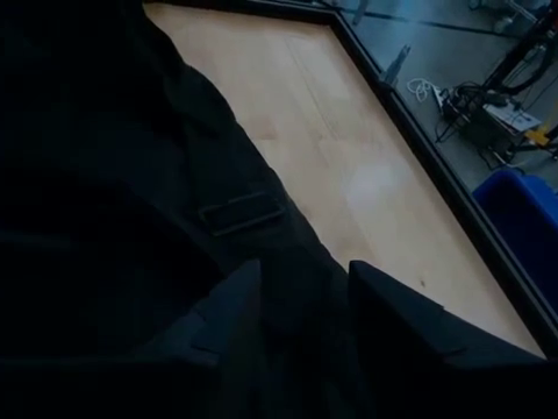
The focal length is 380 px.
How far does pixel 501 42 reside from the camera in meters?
3.63

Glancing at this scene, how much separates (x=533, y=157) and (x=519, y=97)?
18.92 inches

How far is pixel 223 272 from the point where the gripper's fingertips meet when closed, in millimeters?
107

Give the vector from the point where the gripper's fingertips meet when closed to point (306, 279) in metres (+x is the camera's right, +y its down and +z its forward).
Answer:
(0.008, 0.021, 0.108)

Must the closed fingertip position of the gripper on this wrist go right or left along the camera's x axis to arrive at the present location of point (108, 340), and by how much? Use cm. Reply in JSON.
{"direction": "left", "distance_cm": 9.0}

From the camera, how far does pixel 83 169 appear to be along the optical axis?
0.21 m

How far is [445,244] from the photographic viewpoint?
392mm

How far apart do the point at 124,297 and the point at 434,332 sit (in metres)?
0.17

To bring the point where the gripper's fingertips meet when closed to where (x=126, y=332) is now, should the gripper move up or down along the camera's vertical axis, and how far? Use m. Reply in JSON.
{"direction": "down", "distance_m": 0.041}

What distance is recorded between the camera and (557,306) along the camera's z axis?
112.5cm

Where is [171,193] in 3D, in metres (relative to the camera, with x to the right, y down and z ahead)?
(-0.067, -0.010, 0.232)

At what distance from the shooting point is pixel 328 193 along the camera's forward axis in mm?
381

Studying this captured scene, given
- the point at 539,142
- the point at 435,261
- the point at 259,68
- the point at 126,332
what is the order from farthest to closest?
the point at 539,142
the point at 259,68
the point at 435,261
the point at 126,332

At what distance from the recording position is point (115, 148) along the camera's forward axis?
23.3 cm

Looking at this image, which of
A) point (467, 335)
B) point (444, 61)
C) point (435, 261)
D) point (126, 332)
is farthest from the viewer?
point (444, 61)

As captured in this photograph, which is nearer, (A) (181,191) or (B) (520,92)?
(A) (181,191)

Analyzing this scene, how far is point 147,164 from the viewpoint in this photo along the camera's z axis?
0.24 m

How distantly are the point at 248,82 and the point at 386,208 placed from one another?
21.9 centimetres

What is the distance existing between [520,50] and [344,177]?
2.66 metres

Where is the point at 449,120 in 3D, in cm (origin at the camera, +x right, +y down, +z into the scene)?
(109.8, -57.3, 245.4)

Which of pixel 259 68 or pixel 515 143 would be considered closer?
pixel 259 68

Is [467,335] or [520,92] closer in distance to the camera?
[467,335]

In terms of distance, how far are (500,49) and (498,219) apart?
3012 millimetres

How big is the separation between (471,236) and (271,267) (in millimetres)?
285

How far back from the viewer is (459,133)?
2.40m

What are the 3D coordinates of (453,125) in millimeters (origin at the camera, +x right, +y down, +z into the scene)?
(1118, -539, 2433)

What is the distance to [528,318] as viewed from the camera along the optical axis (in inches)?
14.18
